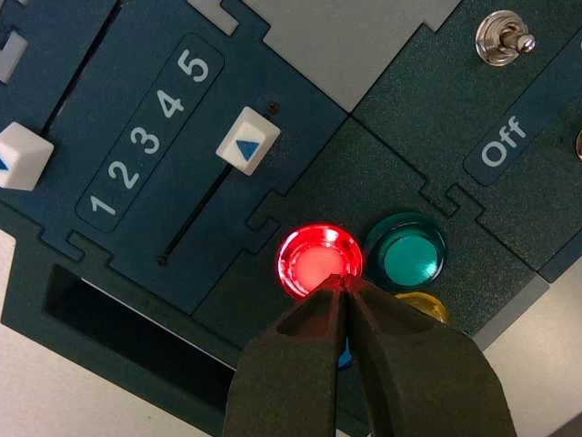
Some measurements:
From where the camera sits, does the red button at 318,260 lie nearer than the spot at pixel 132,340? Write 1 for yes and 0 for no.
1

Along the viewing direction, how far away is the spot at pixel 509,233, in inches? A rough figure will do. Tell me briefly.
6 inches from the camera.

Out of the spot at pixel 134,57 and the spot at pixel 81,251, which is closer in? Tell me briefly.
That's the spot at pixel 134,57.

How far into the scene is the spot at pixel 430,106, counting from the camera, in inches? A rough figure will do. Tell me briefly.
5 inches.

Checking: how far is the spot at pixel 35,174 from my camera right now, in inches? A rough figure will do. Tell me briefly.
Roughly 5 inches.

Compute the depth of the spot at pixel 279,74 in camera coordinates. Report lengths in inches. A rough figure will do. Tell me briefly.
5 inches, roughly.

